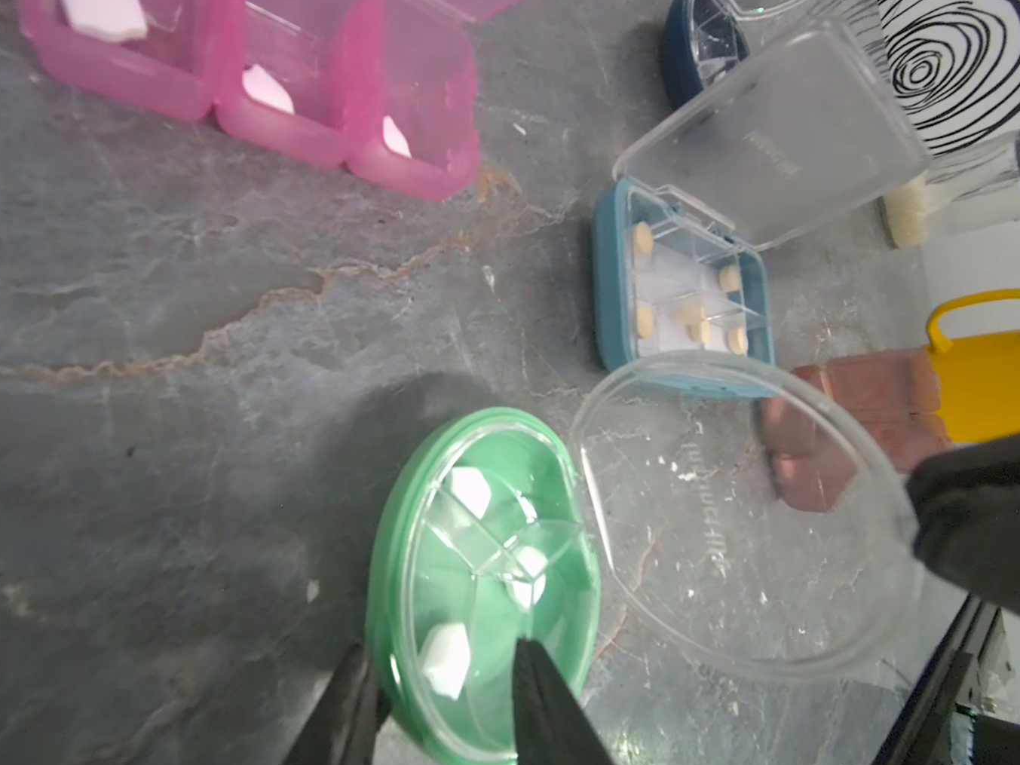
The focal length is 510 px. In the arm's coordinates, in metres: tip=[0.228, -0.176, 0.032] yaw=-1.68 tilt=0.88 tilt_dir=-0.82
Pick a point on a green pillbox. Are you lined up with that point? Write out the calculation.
Green pillbox: pixel (408, 530)
Where the gripper would land if lowered straight down: (425, 648)
Offset right in the picture ≈ -0.002 m
Offset up in the picture ≈ 0.021 m
Picture right, in the arm's axes = (cos(yaw), sin(yaw)) = (cos(-1.68), sin(-1.68)) = (-0.109, -0.994)
Picture up, in the arm's axes = (-sin(yaw), cos(yaw)) = (0.994, -0.109)
Move = offset right · picture right + offset up · picture up = -0.002 · (-0.109, -0.994) + 0.021 · (0.994, -0.109) = (0.021, 0.000) m
Target = tip + move = (0.228, -0.176) + (0.021, 0.000) = (0.249, -0.176) m
Distance to move = √(0.021² + 0.000²) = 0.021 m
Lined up (within 0.02 m)? 0.021 ≥ 0.02, so no
